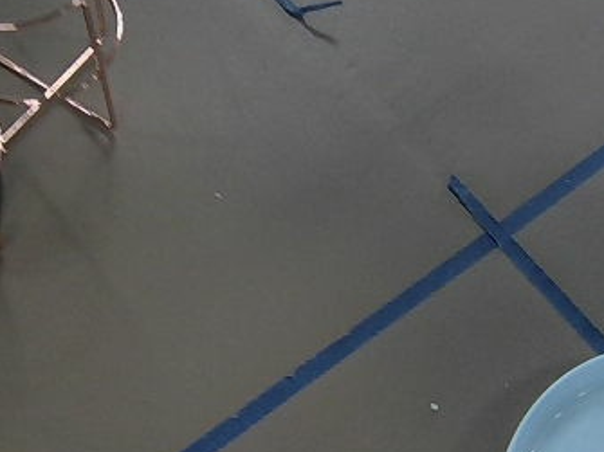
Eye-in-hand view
the point at column 402, row 123 observed depth:
52cm
the point at column 449, row 153 range from camera:
51cm
dist the point at column 265, row 368 to the point at column 393, row 272:
9cm
camera-to-point at column 107, row 406 distance:
43cm
the point at column 393, row 272 distance from lens:
47cm
